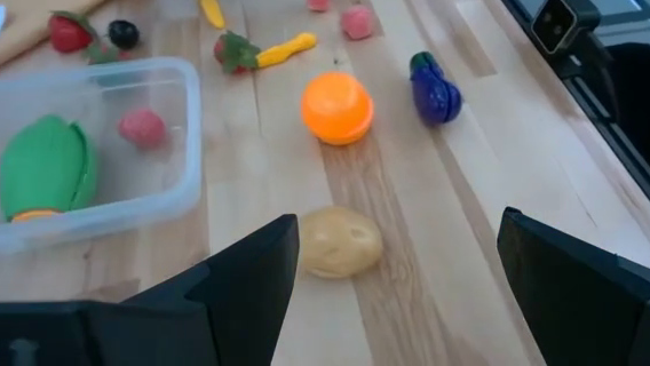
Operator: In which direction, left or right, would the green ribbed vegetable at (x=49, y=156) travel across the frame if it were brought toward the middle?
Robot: Right
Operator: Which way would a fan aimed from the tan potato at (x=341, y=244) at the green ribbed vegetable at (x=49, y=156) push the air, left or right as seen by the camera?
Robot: Left
